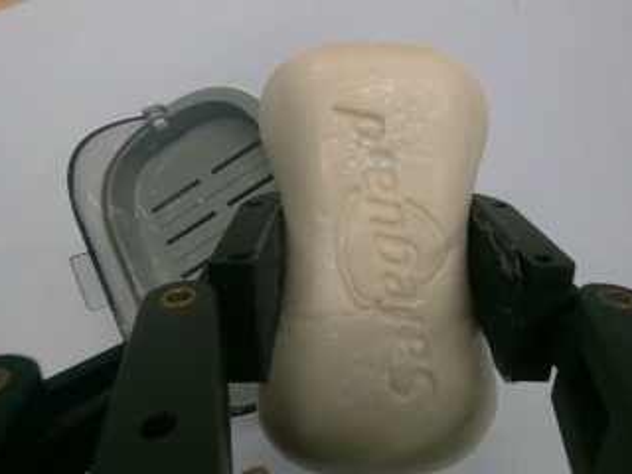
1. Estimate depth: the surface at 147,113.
17.3 cm
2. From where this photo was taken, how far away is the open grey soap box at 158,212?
18.3 cm
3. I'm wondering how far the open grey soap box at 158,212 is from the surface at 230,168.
3.5 cm
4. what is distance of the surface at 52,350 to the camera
19.9 cm
